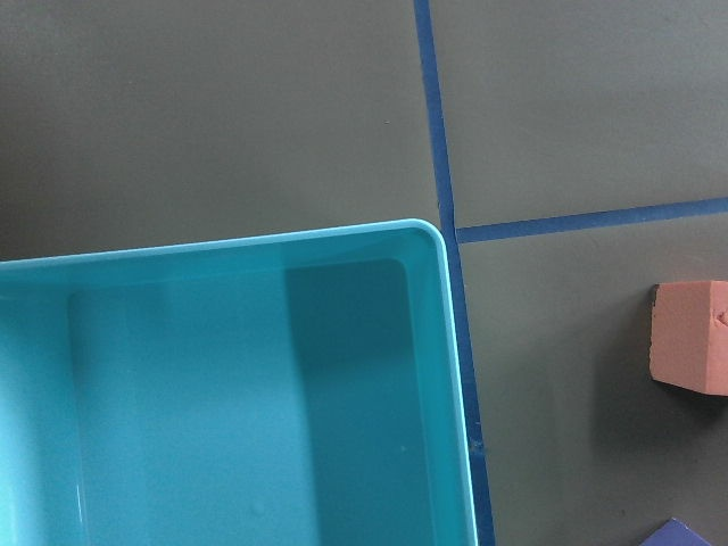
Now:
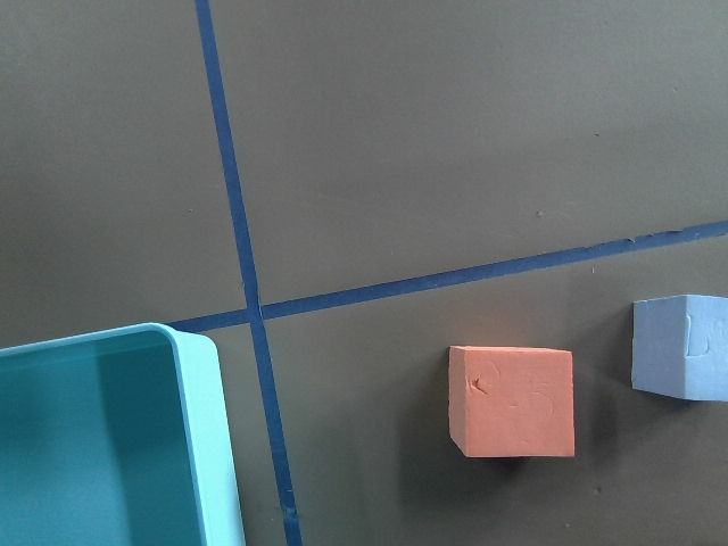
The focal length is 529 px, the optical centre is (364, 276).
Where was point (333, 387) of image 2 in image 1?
[529, 319]
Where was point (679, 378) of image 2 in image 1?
out of view
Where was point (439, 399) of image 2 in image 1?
[640, 340]
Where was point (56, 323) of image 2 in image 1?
[240, 233]
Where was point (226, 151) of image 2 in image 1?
[427, 61]
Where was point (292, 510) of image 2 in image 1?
[479, 443]
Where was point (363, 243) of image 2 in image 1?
[568, 169]
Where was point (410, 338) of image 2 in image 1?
[613, 273]
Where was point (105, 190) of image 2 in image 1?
[296, 95]
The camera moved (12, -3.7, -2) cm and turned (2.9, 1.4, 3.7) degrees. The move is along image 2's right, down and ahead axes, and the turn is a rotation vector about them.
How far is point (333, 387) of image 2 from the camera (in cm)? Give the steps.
Same point in image 1: (529, 319)
Lens distortion: small
Without the rotation = (529, 319) rotated by (-2.9, -1.4, -3.7) degrees = (519, 335)
Parallax in x = 519 - 333 = 186 px
Pixels from centre = 519 - 364 = 155 px
Depth = (focal length * move right - pixels from centre * move ahead) / parallax = (529 * 12 - 155 * (-2)) / 186 = (6348 - (-310)) / 186 = 6658 / 186 = 35.8 cm
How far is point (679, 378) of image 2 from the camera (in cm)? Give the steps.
Same point in image 1: out of view, so can't triangulate
Depth by eye ≈ 31.0 cm
